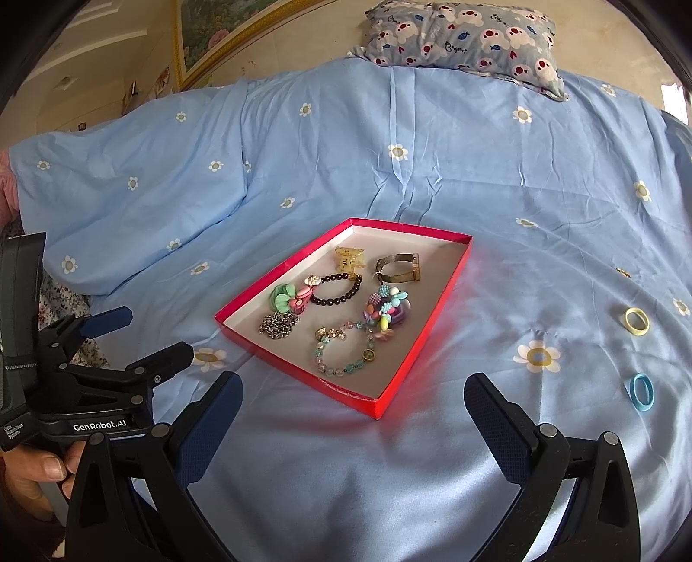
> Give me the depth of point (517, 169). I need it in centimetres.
The camera is 43.7 centimetres from point (517, 169).
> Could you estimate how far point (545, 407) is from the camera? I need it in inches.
5.8 inches or so.
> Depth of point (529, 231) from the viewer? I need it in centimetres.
Estimated at 36.3 centimetres.
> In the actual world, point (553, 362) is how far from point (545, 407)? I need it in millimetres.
Roughly 55 millimetres in a straight line.
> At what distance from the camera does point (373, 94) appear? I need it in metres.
Point (373, 94) sits about 0.525 metres away.
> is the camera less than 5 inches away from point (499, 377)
No
